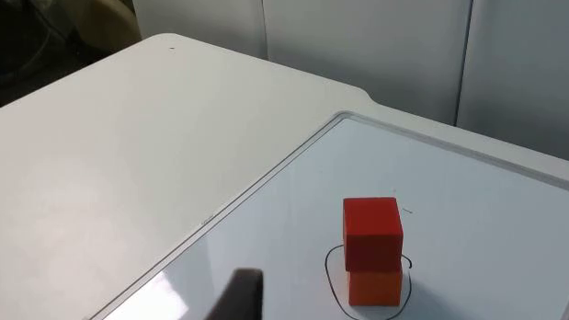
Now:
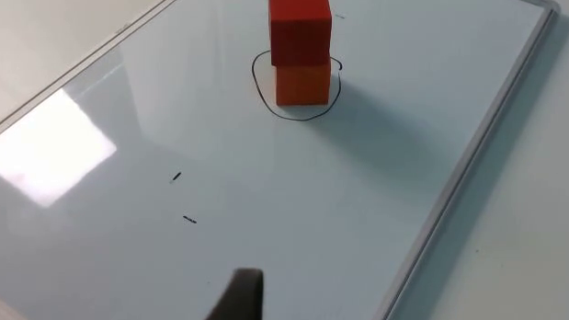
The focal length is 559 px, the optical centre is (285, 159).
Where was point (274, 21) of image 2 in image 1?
[349, 235]
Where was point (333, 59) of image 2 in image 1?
[402, 255]
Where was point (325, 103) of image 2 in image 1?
[397, 305]
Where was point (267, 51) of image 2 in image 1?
[340, 249]
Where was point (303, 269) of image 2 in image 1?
out of view
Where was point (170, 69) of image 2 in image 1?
[249, 262]
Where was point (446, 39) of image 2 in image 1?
[513, 236]
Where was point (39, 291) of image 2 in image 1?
out of view
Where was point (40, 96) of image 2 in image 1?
[132, 288]
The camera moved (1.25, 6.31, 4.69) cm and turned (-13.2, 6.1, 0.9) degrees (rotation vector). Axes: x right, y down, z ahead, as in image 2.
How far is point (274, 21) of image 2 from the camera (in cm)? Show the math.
In image 1: (349, 235)
Lens distortion: small
Corrected for the turn = (349, 235) rotated by (13.2, -6.1, -0.9) degrees = (289, 105)
Shift in y = 105 − 21 = 84 px
Pixels from centre = 105 − 159 = -54 px
Depth = (focal length × move down − pixels from centre × move ahead) ÷ shift = (559 × 6.31 − (-54) × 4.69) ÷ 84 = (3527.29 − (-253.26)) ÷ 84 = 3780.55 ÷ 84 = 45.0 cm
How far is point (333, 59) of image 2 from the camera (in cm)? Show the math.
In image 1: (402, 255)
Lens distortion: small
Corrected for the turn = (402, 255) rotated by (13.2, -6.1, -0.9) degrees = (340, 123)
Shift in y = 123 − 59 = 64 px
Pixels from centre = 123 − 159 = -36 px
Depth = (focal length × move down − pixels from centre × move ahead) ÷ shift = (559 × 6.31 − (-36) × 4.69) ÷ 64 = (3527.29 − (-168.84)) ÷ 64 = 3696.13 ÷ 64 = 57.8 cm
